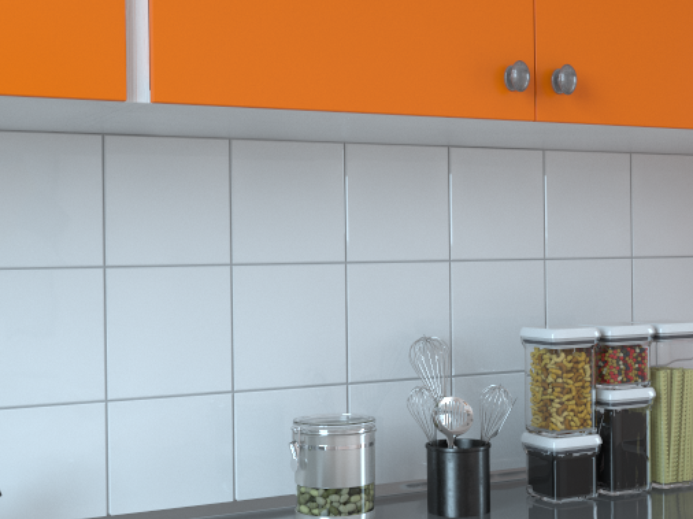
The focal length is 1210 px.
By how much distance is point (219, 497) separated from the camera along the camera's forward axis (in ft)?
5.84

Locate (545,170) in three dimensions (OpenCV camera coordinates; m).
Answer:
(0.34, -0.15, 2.03)

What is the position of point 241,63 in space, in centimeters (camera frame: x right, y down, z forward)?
(-12, -23, 141)

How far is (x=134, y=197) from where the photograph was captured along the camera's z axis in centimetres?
172

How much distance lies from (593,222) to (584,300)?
0.14 m

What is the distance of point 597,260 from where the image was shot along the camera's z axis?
6.84ft

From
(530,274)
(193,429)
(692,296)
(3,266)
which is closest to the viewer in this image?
(3,266)

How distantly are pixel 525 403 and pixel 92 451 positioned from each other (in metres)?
0.65

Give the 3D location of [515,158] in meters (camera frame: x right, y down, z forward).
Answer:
(0.28, -0.17, 2.01)

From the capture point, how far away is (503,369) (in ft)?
6.55

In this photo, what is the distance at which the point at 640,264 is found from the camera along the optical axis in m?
2.13

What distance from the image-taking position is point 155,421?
5.70 ft

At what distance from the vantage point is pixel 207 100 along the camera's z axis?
1.39 m

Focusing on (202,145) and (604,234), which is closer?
(202,145)

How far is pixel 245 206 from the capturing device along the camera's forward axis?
5.90 ft

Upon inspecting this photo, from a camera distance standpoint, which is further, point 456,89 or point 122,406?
point 122,406

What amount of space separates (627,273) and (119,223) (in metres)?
0.91

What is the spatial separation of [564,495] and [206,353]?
0.57 meters

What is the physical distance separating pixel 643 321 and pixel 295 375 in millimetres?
580

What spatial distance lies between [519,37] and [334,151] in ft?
1.29

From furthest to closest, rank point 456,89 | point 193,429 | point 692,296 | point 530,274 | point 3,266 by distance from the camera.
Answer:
point 692,296, point 530,274, point 193,429, point 3,266, point 456,89

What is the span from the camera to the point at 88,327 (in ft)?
5.56
